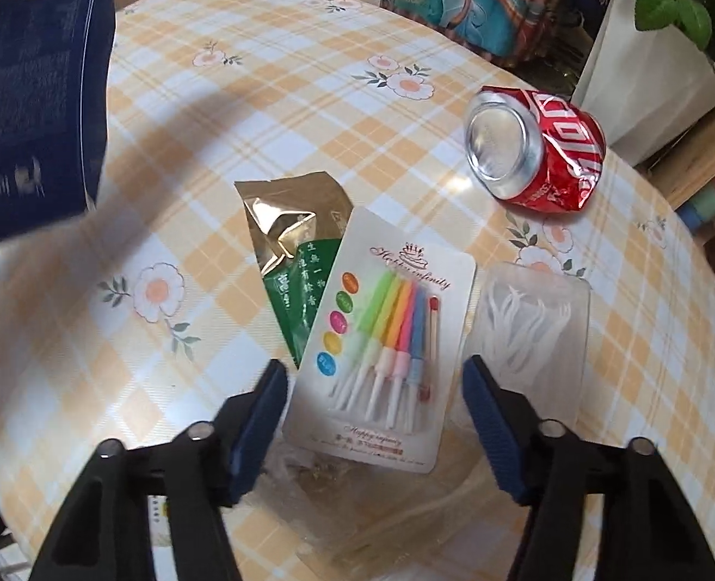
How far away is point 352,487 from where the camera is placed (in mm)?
124

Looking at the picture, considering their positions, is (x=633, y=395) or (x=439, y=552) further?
(x=633, y=395)

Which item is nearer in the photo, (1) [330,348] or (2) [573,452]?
(2) [573,452]

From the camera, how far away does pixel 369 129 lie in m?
0.200

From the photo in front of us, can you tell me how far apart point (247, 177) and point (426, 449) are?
6.56 inches

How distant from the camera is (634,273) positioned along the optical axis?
19.1 cm

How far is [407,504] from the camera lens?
0.404 feet

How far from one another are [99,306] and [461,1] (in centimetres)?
42.1

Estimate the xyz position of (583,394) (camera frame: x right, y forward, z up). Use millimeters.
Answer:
(125, 151, -60)

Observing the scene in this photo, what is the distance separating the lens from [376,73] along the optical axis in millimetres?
229

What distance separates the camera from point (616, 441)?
0.464 feet

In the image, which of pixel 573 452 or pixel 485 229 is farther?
pixel 485 229

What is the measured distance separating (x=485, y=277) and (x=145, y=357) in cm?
17.5

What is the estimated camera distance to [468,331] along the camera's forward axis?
157 mm

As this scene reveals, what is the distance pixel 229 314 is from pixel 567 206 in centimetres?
20.2

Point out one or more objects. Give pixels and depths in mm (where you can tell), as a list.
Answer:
- clear floss pick pack (530, 325)
- crushed red can (536, 148): 147 mm
- birthday candle card (386, 346): 137 mm

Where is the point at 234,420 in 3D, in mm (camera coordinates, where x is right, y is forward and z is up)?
(-33, 80, -34)

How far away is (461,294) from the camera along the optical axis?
0.164 m
